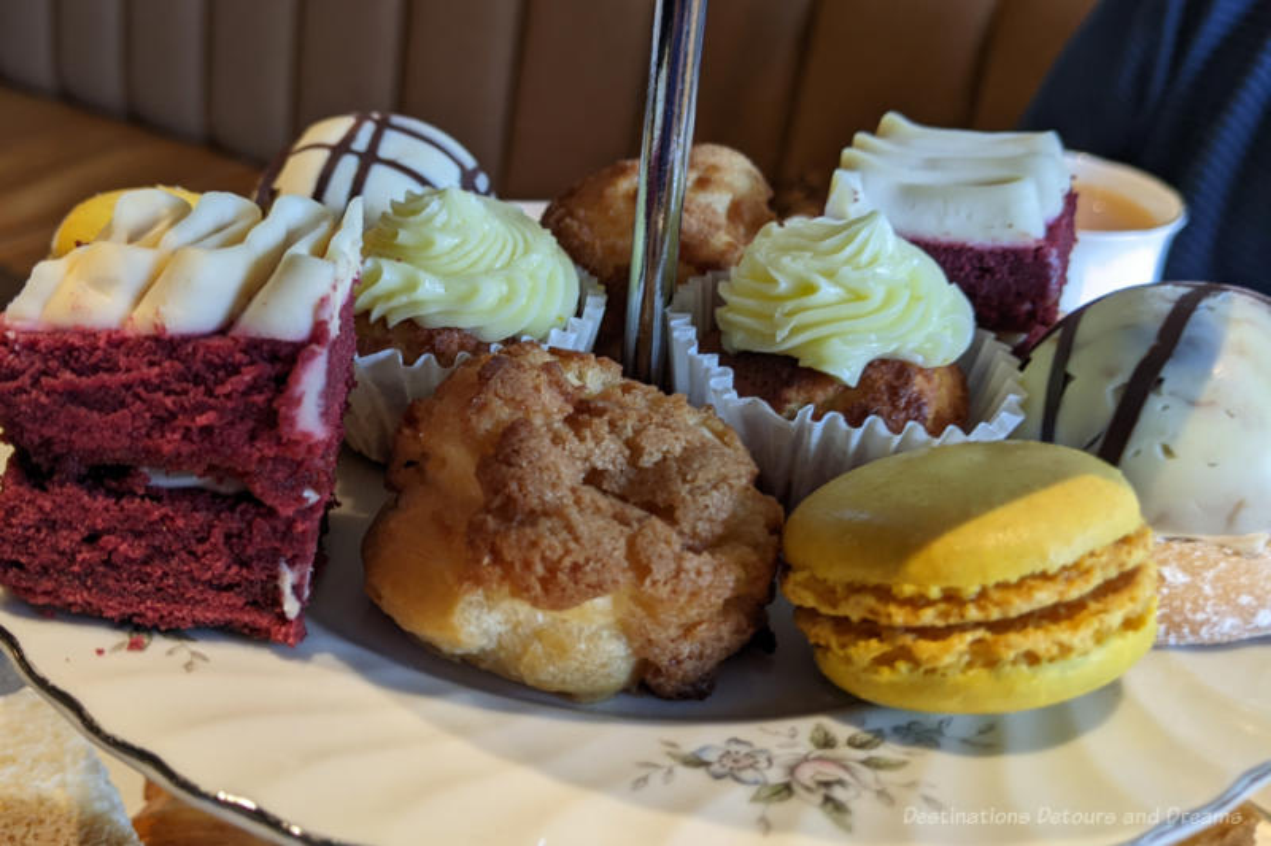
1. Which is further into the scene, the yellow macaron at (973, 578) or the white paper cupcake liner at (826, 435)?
The white paper cupcake liner
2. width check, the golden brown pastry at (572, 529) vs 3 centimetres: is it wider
Yes
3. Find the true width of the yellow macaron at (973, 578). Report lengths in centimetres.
4.3 centimetres
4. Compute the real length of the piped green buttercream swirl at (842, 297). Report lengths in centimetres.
3.6 centimetres
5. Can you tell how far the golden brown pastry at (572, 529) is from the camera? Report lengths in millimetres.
204 millimetres
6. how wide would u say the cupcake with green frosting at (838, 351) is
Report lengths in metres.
0.050 metres
